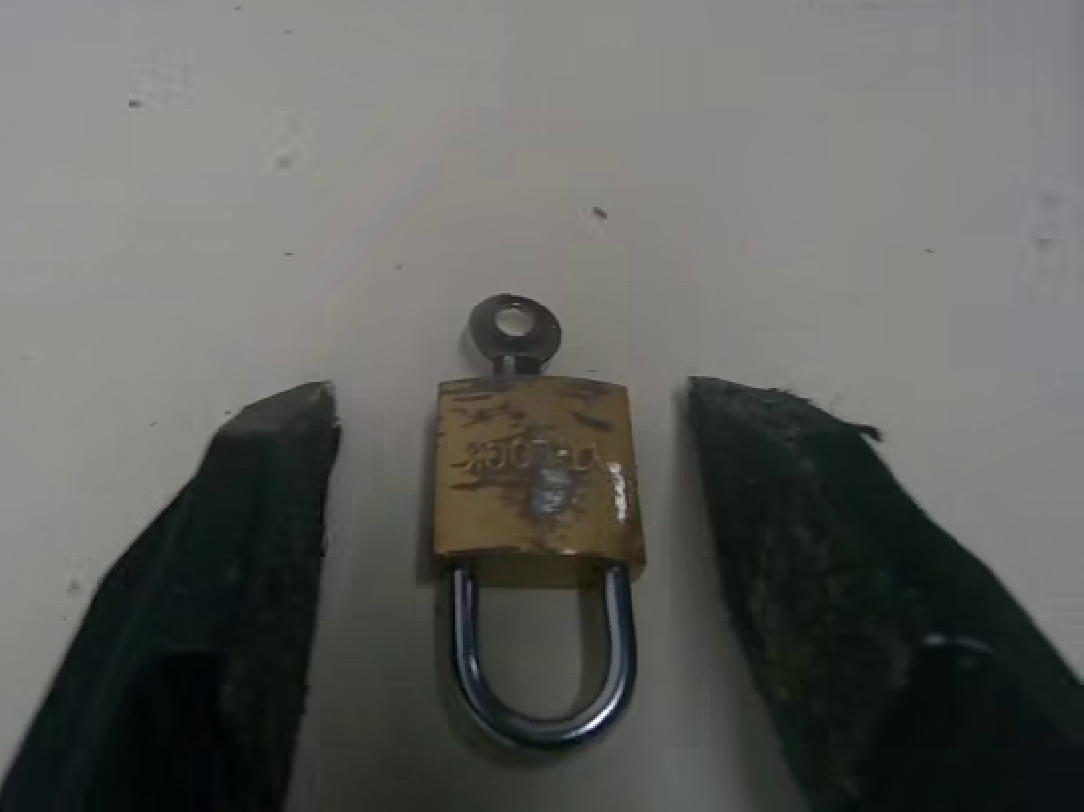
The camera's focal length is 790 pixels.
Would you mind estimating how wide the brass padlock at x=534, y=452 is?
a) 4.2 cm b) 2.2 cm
b
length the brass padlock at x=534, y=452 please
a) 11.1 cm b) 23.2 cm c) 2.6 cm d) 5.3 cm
d
